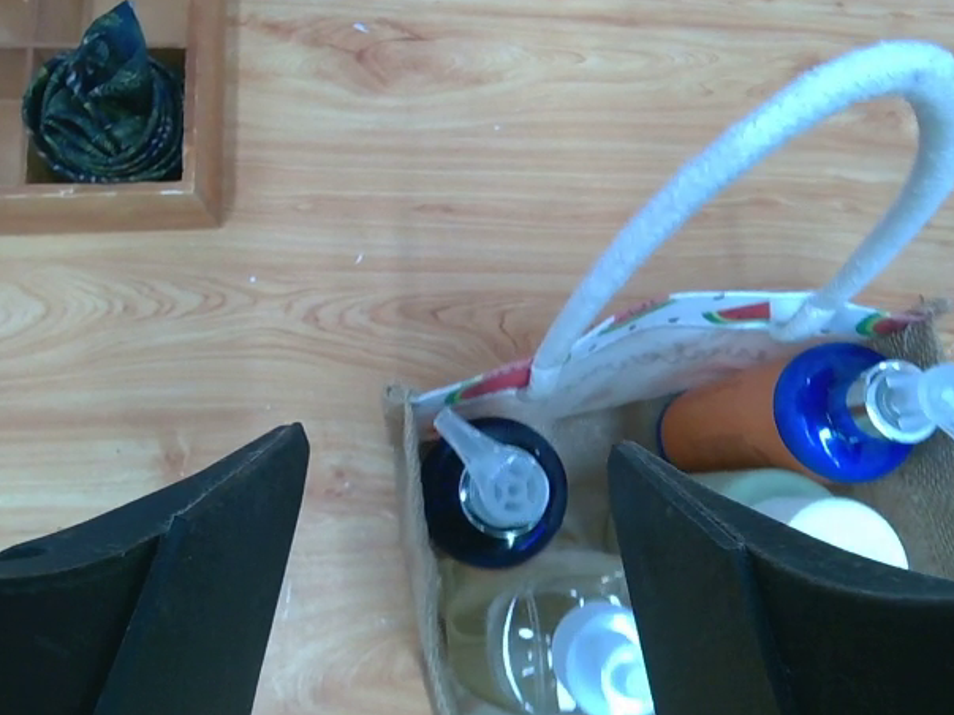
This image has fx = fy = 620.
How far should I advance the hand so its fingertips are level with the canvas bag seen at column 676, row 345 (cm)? Approximately 10.0cm.
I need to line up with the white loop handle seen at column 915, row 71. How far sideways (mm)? 76mm right.
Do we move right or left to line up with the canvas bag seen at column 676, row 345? Right.
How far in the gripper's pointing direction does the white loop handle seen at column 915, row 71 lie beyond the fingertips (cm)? Approximately 2.4cm.
